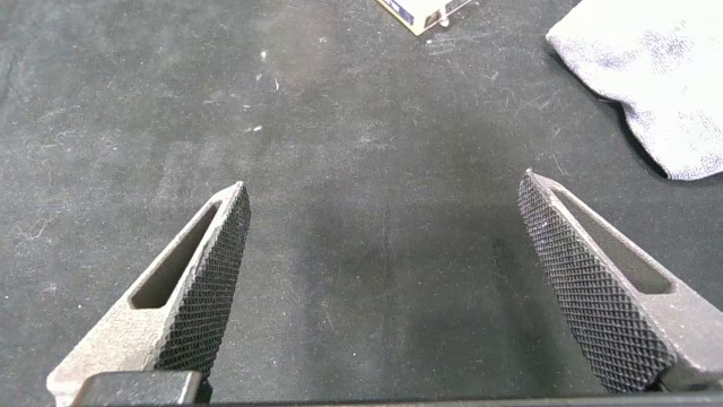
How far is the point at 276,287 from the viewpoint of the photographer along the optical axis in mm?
181

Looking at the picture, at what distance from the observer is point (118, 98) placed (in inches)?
8.94

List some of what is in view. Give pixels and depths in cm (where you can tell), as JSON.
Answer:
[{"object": "grey cloth", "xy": [654, 68], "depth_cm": 20.2}, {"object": "card box", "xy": [427, 11]}]

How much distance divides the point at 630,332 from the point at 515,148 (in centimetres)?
15.4

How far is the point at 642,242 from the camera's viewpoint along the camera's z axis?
19.0 cm

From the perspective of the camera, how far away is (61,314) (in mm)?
177

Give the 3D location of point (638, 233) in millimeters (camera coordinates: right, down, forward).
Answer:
(152, 17, 193)

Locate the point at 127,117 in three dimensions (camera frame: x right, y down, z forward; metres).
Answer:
(-0.139, -0.052, 0.221)

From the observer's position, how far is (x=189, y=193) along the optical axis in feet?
0.659

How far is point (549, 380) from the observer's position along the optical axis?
165 millimetres

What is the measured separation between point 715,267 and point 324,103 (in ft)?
0.748

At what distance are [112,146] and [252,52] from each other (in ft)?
0.342

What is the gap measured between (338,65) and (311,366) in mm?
179

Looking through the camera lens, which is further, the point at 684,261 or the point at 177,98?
the point at 177,98

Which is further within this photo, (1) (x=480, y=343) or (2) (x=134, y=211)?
(2) (x=134, y=211)

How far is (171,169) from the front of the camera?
0.680 ft

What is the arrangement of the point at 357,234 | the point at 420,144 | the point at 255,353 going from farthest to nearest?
the point at 420,144 → the point at 357,234 → the point at 255,353

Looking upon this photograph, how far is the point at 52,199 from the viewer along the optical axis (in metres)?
0.200
